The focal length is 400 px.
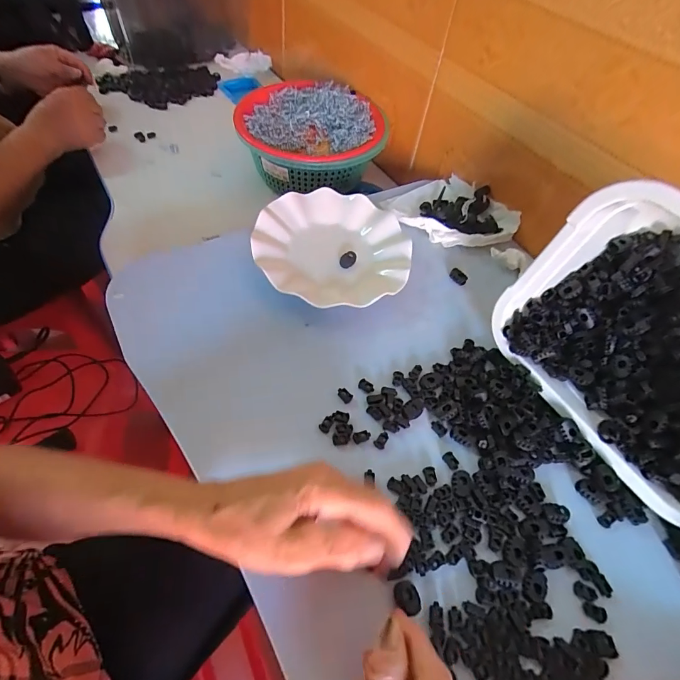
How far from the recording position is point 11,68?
2.333 feet

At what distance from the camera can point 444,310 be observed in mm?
460

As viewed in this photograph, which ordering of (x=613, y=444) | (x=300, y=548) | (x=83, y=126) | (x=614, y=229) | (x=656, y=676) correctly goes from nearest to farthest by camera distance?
(x=300, y=548) → (x=656, y=676) → (x=613, y=444) → (x=614, y=229) → (x=83, y=126)

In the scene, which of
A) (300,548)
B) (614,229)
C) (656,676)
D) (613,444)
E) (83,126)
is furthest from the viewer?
(83,126)

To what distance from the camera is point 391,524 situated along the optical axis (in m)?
0.255

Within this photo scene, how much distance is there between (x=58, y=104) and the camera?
613 mm

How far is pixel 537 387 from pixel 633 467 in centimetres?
9.6

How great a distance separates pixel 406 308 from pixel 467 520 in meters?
0.214

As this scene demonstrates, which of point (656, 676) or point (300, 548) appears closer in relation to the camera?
point (300, 548)

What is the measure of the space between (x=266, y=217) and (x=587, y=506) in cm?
43.2

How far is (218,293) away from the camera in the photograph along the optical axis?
425 millimetres

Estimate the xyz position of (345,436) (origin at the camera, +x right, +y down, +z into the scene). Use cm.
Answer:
(0.5, 8.6, 36.0)

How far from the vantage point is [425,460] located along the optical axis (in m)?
0.356

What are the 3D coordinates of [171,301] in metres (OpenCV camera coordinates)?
(-0.180, -0.042, 0.419)

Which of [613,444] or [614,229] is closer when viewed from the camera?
[613,444]

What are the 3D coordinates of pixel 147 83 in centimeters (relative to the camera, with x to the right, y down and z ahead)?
(-43.1, -57.5, 86.2)

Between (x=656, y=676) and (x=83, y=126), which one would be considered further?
(x=83, y=126)

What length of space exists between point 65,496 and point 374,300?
312mm

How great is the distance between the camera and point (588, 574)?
1.040 ft

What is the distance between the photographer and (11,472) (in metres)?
0.279

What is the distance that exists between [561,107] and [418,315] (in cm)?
26.6

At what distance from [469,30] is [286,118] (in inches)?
11.73

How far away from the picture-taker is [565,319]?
41.3 cm
